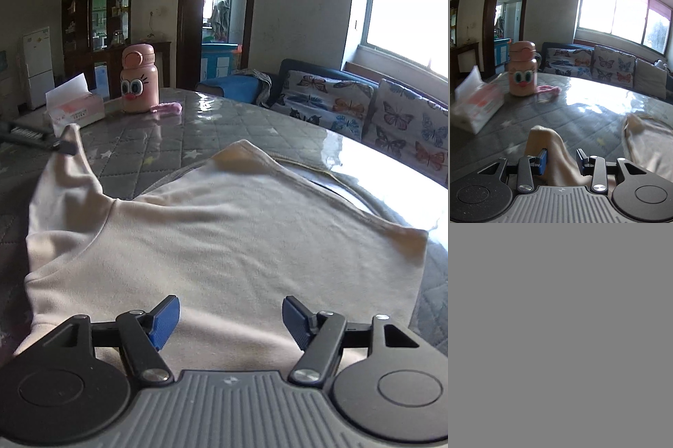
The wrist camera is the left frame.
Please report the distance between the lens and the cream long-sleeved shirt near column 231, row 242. 0.23m
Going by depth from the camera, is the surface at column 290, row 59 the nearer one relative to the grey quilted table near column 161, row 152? nope
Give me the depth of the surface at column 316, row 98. 1.45m
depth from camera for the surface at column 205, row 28 2.94m
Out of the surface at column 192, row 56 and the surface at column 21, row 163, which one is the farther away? the surface at column 192, row 56
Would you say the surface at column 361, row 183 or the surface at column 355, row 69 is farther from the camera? the surface at column 355, row 69
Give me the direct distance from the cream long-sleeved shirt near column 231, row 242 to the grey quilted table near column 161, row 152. 0.20m
